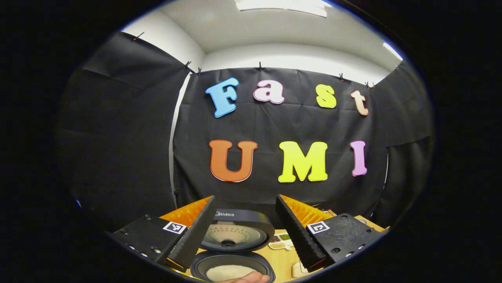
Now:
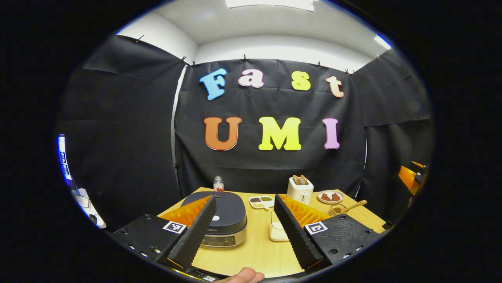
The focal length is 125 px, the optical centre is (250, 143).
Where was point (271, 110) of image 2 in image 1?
[294, 132]
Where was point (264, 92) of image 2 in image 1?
[285, 109]
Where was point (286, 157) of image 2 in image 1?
[310, 189]
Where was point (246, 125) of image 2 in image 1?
[263, 152]
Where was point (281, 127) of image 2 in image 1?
[305, 154]
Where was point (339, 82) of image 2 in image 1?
[363, 98]
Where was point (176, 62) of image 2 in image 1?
[178, 67]
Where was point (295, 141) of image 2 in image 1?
[321, 170]
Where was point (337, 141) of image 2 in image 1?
[364, 166]
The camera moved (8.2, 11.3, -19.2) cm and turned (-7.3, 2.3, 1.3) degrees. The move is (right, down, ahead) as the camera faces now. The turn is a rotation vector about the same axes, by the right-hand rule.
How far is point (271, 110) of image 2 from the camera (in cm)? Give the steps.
Match in image 1: (294, 132)
Lens distortion: too large to triangulate
Depth by eye ≈ 94.2 cm
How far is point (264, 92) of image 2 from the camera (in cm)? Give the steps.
Match in image 1: (285, 109)
Lens distortion: too large to triangulate
Depth by eye ≈ 94.3 cm
